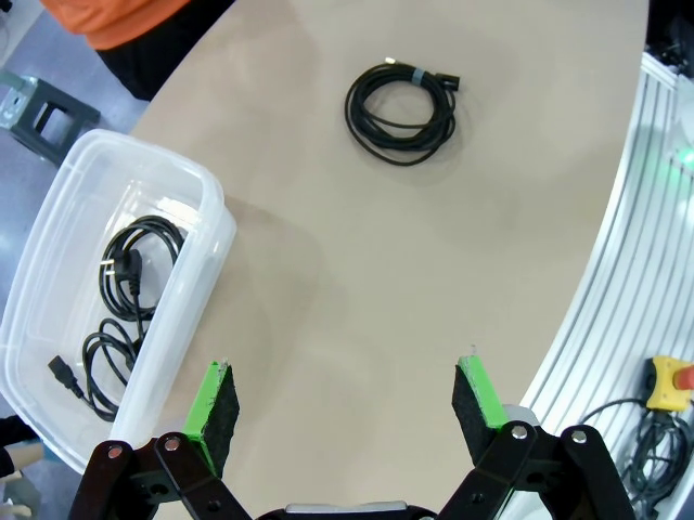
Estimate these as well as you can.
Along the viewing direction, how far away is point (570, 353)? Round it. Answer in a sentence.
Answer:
It's 51 cm away.
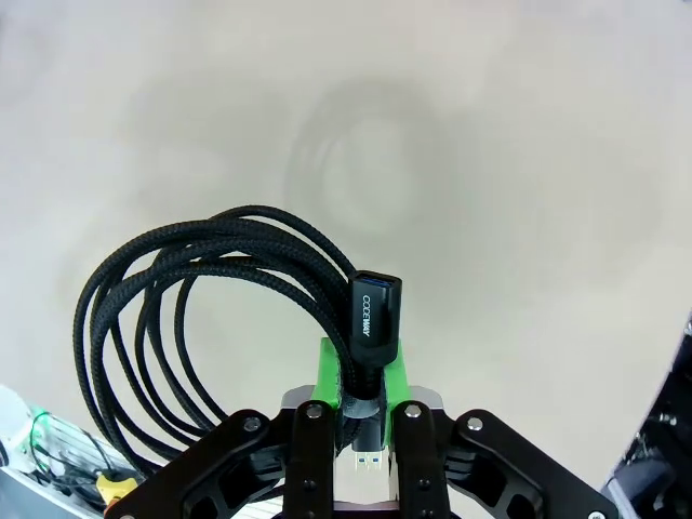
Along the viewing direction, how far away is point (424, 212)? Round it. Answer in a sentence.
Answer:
It's 28 cm away.
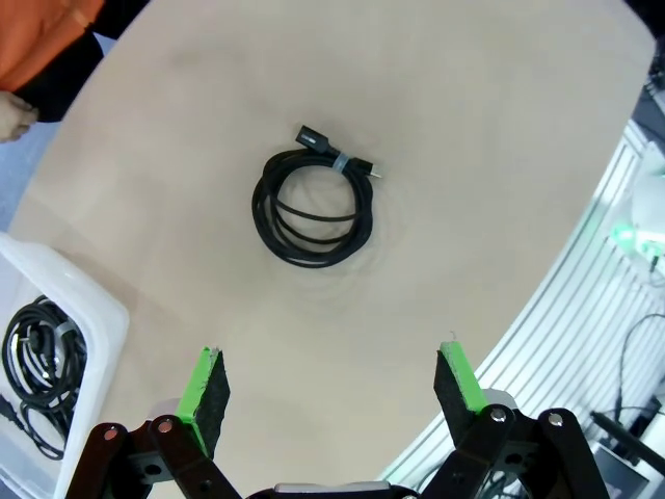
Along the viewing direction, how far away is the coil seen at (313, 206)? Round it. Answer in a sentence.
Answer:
It's 39 cm away.
